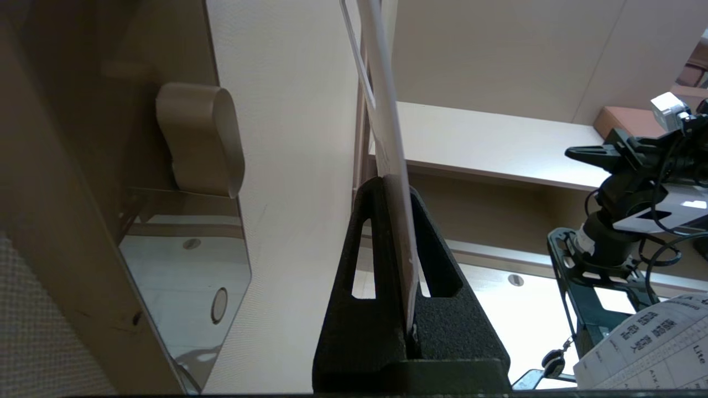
1. Which is the closer of the two, point (474, 74) or point (306, 286)?
point (306, 286)
2. What depth does the camera see point (300, 298) at in m?
0.50 m
3. depth from camera for point (531, 112)
I need it in m.
1.47 m
4. Tell me by how much point (520, 73) is farther from the camera than point (279, 162). I need it in m.
1.05 m
5. Distance between point (306, 286) and point (531, 112) please
I need it in m.
1.33 m
6. How far into the scene is point (490, 108), counting from the camera in m?
1.49 m
7. I need the actual distance from point (474, 74) to point (300, 298), not the on-screen one. I need it in m.
1.26 m
